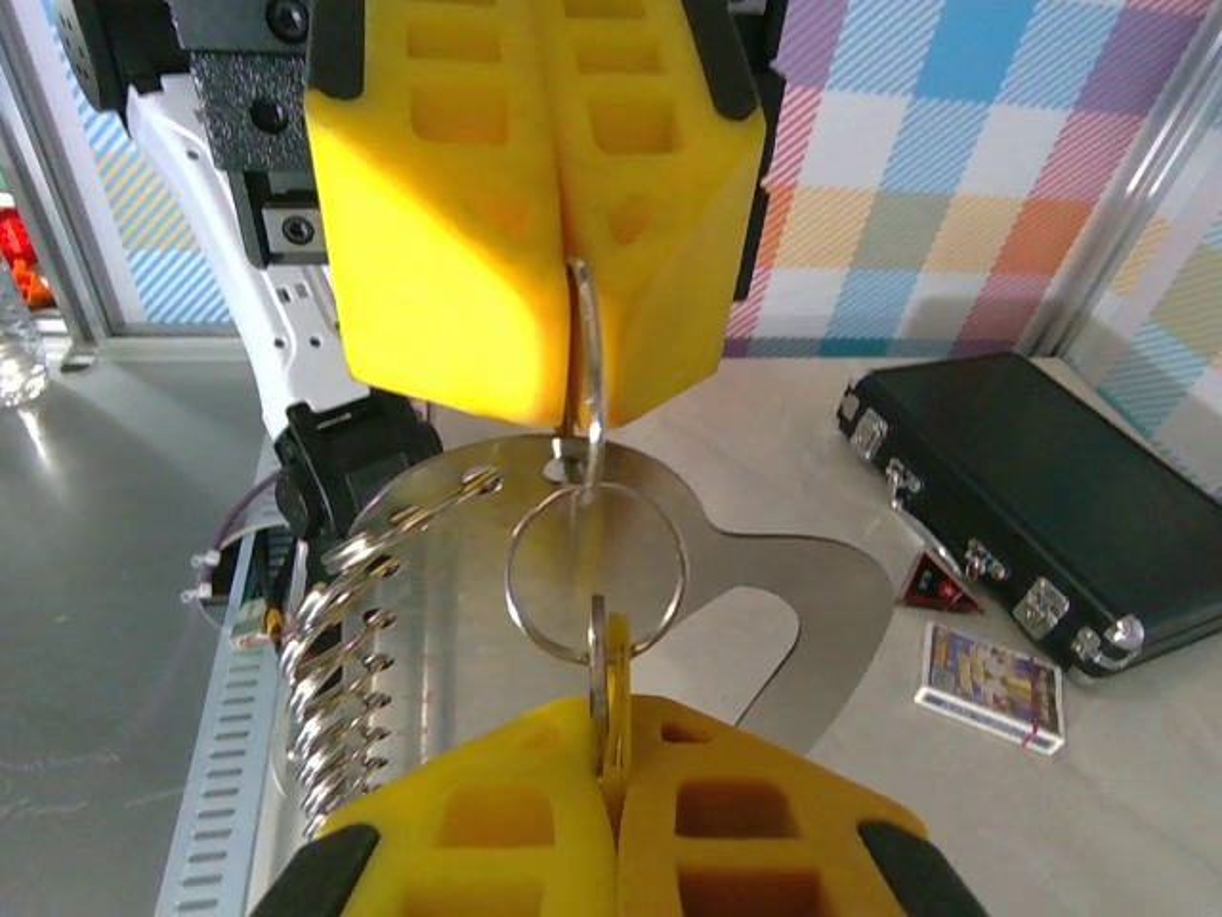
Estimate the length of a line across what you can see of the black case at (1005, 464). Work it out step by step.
Actual span ~ 29.6 cm
Opposite edges: (899, 367), (1197, 638)
Span in the image = sqrt((1197 - 899)**2 + (638 - 367)**2) = 403 px
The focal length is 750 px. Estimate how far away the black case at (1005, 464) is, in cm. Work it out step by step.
Distance = focal length * actual span / span in the image = 750 * 29.6 / 403 = 55.1 cm
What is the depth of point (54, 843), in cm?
37.2
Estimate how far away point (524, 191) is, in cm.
7.3
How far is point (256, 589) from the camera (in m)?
0.501
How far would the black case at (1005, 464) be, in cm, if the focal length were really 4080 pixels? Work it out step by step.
Distance = focal length * actual span / span in the image = 4080 * 29.6 / 403 = 299.7 cm
